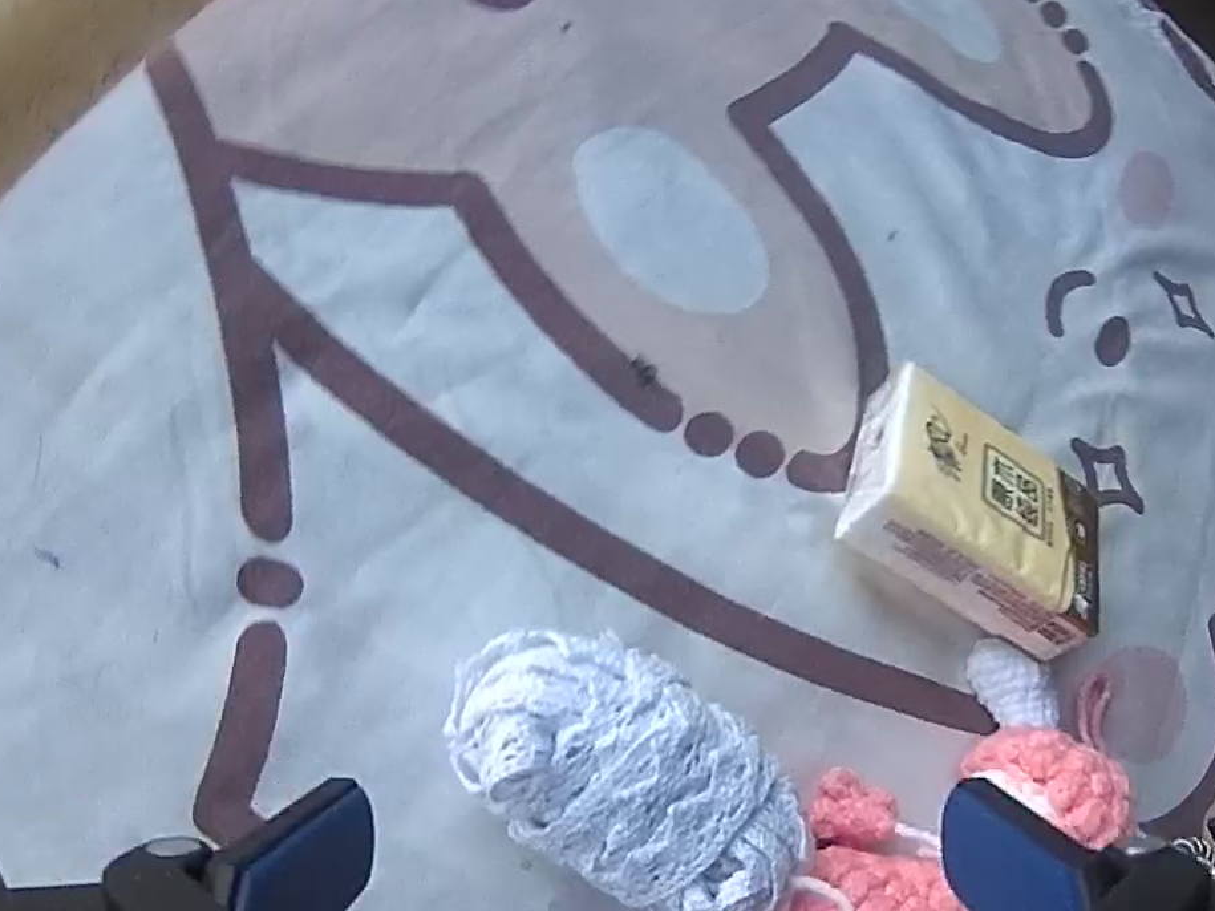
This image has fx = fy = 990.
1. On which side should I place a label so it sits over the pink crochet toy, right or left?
right
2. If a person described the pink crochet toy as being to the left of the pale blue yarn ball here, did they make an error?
yes
